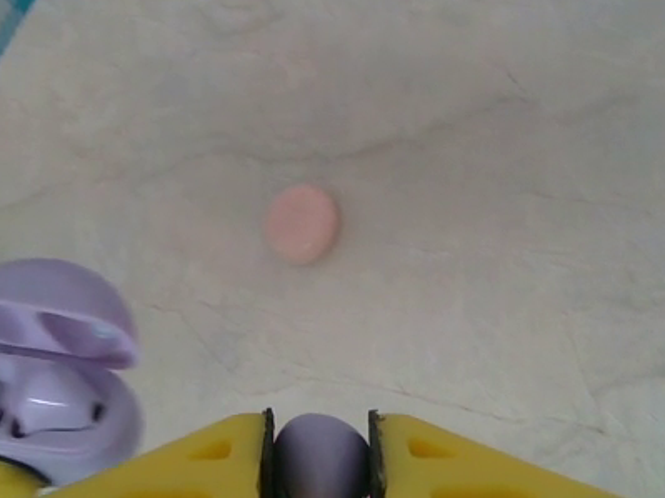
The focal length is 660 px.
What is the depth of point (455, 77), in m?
0.409
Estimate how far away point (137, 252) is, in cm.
47.6
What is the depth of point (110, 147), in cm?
53.3
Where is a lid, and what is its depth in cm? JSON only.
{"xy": [39, 305], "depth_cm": 13.5}
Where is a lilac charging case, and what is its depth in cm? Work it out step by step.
Position in the image: (30, 393)
Edges: (13, 460), (64, 261)
Apparent span = sqrt((64 - 13)**2 + (460 - 261)**2) = 205 px
Real span ~ 4.2 cm
Depth = focal length * real span / apparent span = 660 * 4.2 / 205 = 13.5 cm
